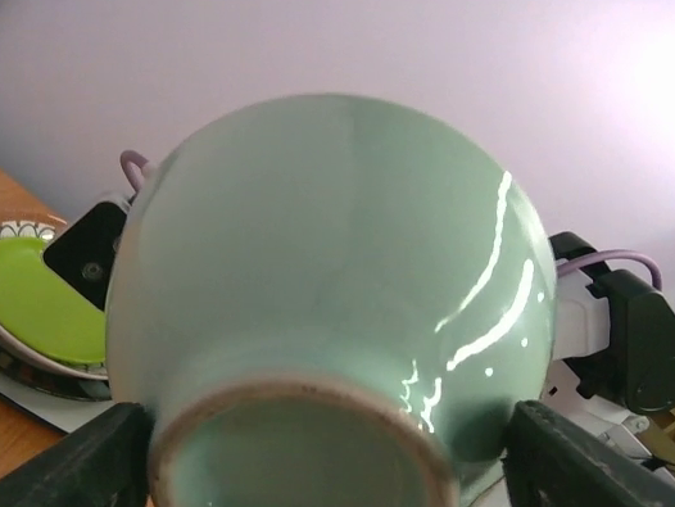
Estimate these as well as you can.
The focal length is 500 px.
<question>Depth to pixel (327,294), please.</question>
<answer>8.1 cm</answer>
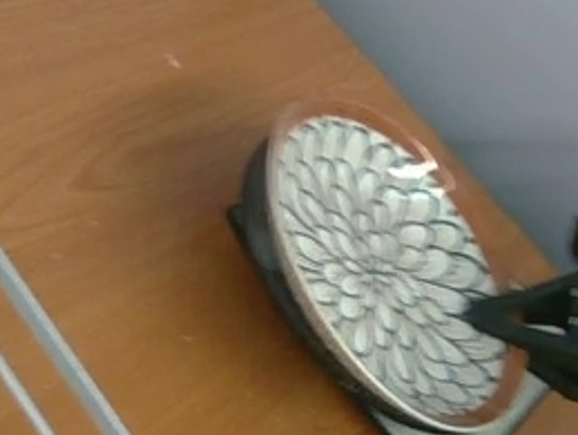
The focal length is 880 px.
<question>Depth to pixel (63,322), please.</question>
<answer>44.1 cm</answer>
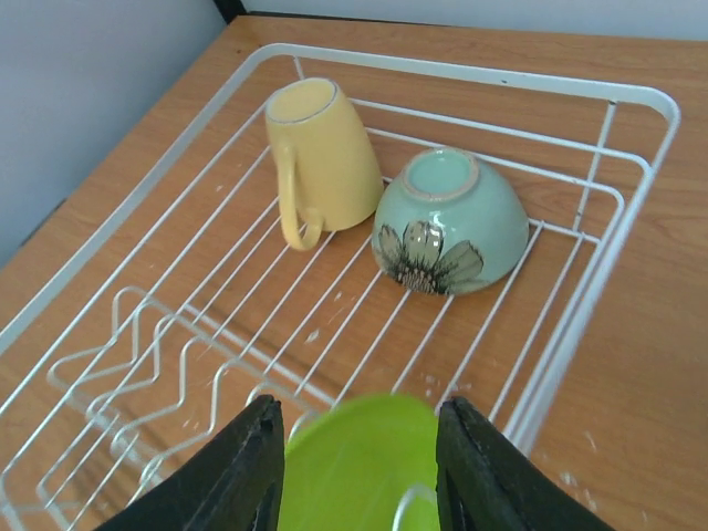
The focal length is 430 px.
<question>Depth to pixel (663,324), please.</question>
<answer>26.9 cm</answer>
